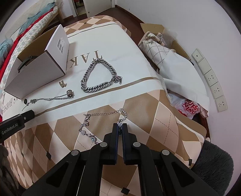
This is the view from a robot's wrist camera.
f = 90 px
Prompt: Estimate the true distance between point 144,35 and point 186,36.
1: 153 millimeters 2: 333 millimeters
Response: 2

Prompt: Pick the farther one: point 144,35 or point 157,141.
1: point 144,35 2: point 157,141
Response: 1

Prompt: depth of point 183,92
1: 721 millimeters 2: 428 millimeters 3: 1214 millimeters
Response: 2

Prompt: Is the distance from the camera to point 186,36 greater than the distance to point 78,43?
1: No 2: Yes
Response: 2

Prompt: Guess how far point 55,162 is from the lens.
1: 59 millimeters 2: 111 millimeters 3: 31 millimeters
Response: 2

Prompt: For this image, determine the depth of point 76,85.
1: 70 millimeters 2: 33 millimeters 3: 152 millimeters
Response: 3

